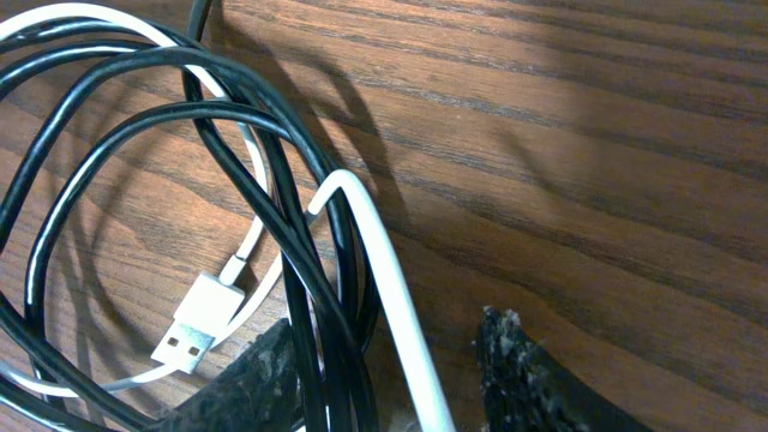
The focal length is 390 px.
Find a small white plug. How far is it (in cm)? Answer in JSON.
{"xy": [211, 300], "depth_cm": 11.2}
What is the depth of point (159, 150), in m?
0.125
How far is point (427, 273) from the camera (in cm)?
10.2
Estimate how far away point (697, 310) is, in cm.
8.7
